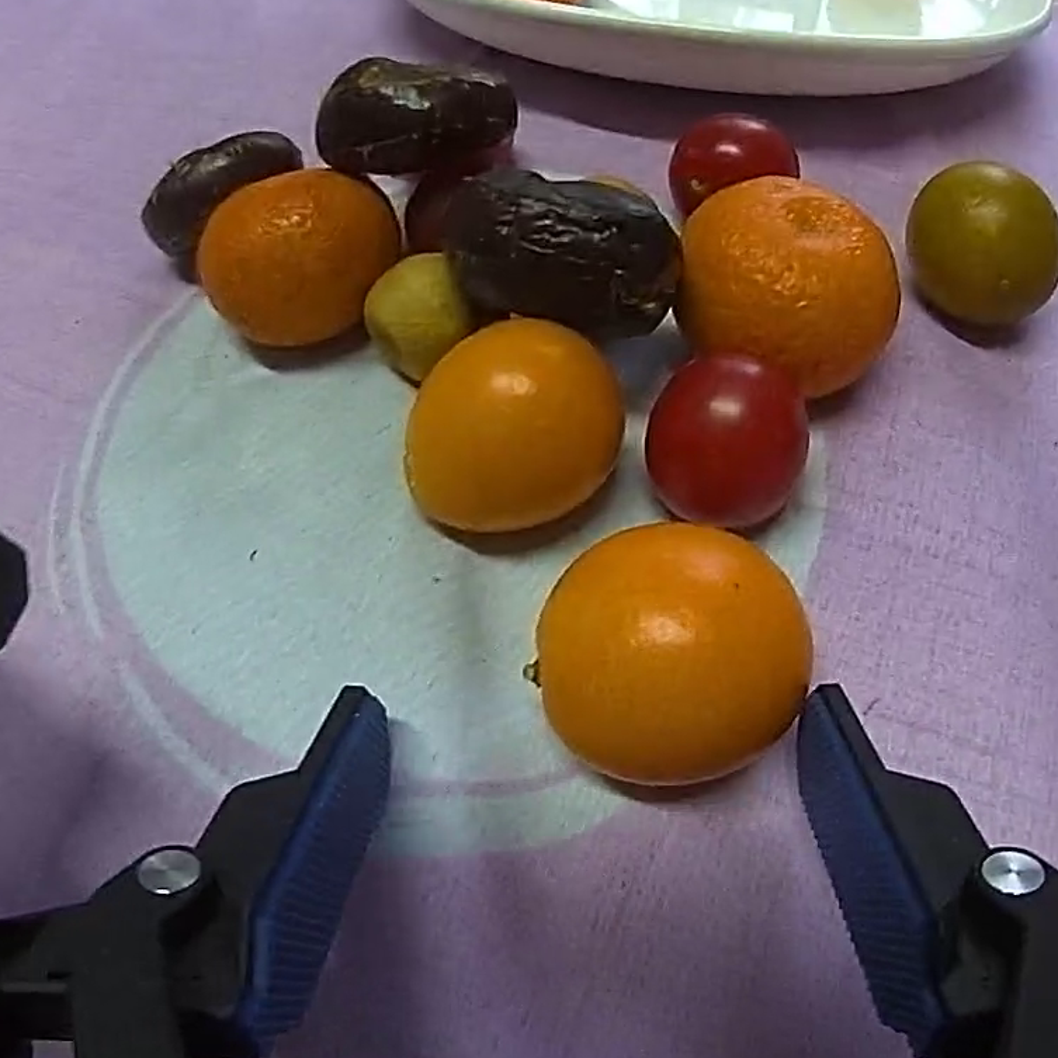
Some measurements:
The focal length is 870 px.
Q1. Given a 20 millimeters finger opening, is the orange at pixel (672, 639) too wide?
A1. yes

Q2. Ignoring horizontal offset, is the red tomato at pixel (727, 430) down or up from the orange at pixel (672, 639) in the frame?
A2. up

Q3. Please say which way the red tomato at pixel (727, 430) must be moved horizontally for it to be centred in this photo.
A3. left

